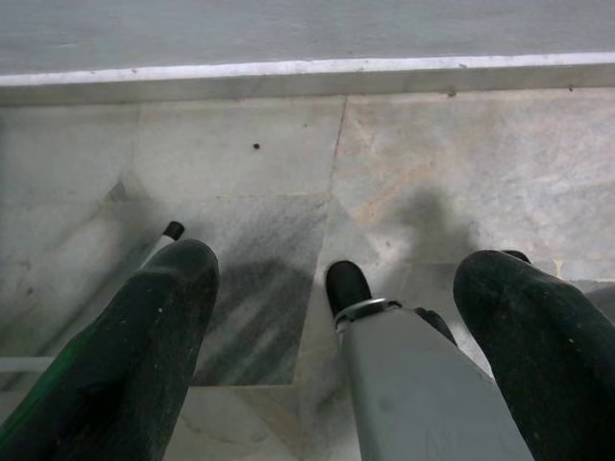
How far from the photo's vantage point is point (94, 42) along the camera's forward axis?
519 millimetres

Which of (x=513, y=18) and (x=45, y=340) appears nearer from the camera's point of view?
(x=513, y=18)

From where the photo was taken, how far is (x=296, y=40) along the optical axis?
1.730 feet

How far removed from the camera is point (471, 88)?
65.6 cm

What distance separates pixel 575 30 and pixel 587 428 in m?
0.623

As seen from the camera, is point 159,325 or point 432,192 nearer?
point 159,325

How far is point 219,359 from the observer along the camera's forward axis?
0.657m

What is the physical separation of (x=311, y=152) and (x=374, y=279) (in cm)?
23.9

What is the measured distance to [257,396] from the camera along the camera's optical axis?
0.651 meters

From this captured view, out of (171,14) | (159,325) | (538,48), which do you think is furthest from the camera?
(538,48)

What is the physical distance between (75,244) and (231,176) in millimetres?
298

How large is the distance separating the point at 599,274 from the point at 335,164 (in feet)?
1.550

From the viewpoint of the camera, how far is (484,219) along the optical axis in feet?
2.149

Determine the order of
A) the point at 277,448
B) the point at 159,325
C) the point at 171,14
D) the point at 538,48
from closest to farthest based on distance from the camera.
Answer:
the point at 159,325 < the point at 171,14 < the point at 538,48 < the point at 277,448

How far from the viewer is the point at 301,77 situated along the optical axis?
0.609 meters

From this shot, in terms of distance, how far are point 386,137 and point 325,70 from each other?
0.155m

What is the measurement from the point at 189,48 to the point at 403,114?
1.159 feet

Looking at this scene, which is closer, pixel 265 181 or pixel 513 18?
pixel 513 18

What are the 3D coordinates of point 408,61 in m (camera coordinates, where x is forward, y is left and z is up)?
(0.585, -0.147, 0.254)

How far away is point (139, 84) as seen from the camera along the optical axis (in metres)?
0.621

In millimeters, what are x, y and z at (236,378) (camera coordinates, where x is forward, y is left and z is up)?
(654, 124, -247)

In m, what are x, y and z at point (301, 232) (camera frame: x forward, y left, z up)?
(0.665, 0.016, -0.003)

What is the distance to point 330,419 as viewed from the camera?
2.119ft
